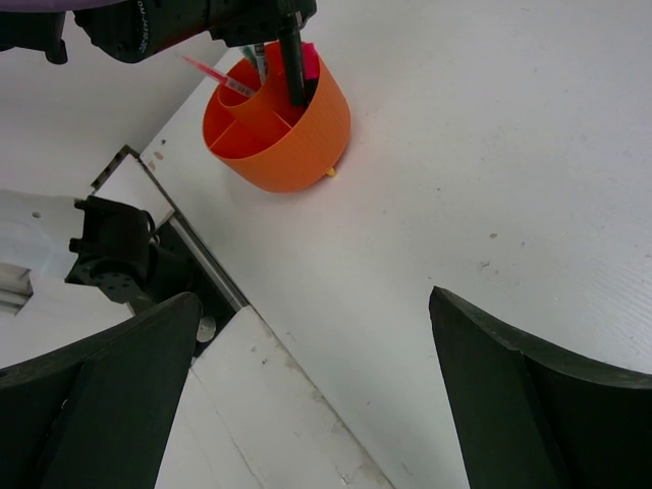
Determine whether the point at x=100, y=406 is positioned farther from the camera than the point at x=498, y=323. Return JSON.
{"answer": false}

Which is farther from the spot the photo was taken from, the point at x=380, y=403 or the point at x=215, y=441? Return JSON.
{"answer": "point at x=215, y=441"}

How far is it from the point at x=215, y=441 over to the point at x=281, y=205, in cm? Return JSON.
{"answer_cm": 25.9}

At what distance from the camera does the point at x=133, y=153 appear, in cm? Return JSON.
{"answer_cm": 66.7}

